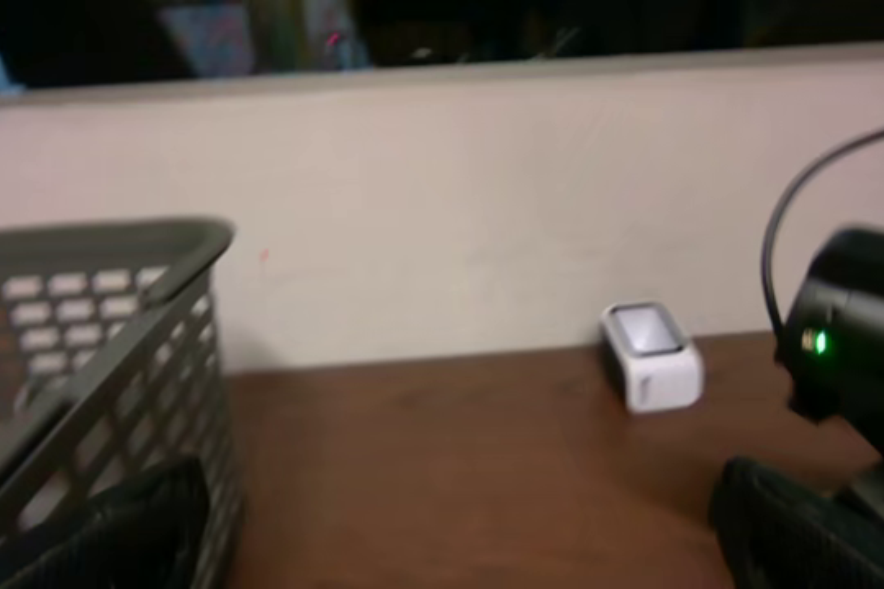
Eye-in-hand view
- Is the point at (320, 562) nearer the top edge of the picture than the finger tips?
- nope
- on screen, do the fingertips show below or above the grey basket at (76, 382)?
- below
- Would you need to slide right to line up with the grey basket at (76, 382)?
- nope
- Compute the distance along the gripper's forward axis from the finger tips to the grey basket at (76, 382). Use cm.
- 11.0 cm
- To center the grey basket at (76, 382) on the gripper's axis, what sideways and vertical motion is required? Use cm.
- left 15.9 cm, down 5.7 cm
